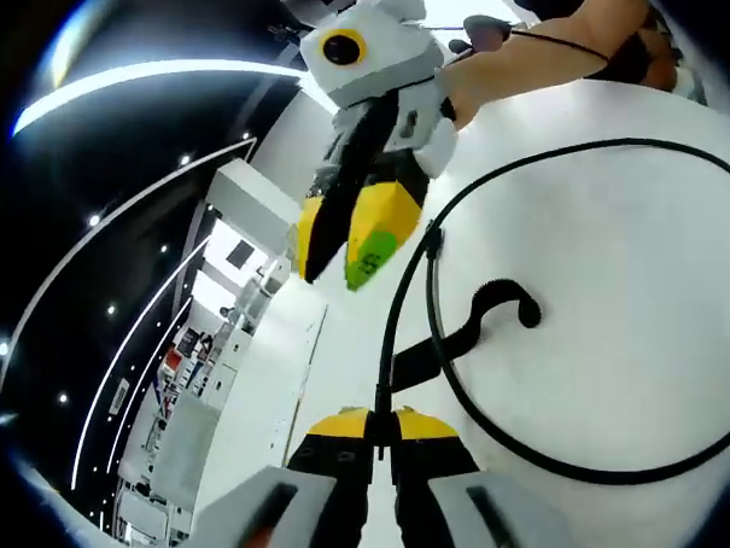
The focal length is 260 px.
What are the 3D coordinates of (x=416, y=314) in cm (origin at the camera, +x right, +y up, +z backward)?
(4.4, -3.4, -21.2)

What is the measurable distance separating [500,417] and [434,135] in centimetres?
14.2

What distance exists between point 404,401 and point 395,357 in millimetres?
44

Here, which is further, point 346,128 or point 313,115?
point 313,115

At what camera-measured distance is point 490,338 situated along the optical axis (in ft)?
0.448

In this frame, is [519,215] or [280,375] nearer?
[519,215]

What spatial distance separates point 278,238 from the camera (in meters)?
4.286

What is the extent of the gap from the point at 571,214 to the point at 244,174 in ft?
15.712

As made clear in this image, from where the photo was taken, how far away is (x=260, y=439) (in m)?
0.300

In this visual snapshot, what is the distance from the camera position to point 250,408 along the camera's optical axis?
423 millimetres

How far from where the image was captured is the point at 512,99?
349 millimetres

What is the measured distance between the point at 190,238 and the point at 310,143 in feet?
10.646

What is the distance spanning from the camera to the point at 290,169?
4837mm

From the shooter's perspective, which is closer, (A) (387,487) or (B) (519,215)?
(A) (387,487)

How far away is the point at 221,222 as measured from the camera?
514.2 cm

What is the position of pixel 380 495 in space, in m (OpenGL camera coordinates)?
(0.008, -0.138, -0.114)

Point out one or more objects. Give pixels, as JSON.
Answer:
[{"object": "desk", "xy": [647, 232]}, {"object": "charging cable", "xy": [601, 476]}]

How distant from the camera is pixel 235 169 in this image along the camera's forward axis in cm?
385.4
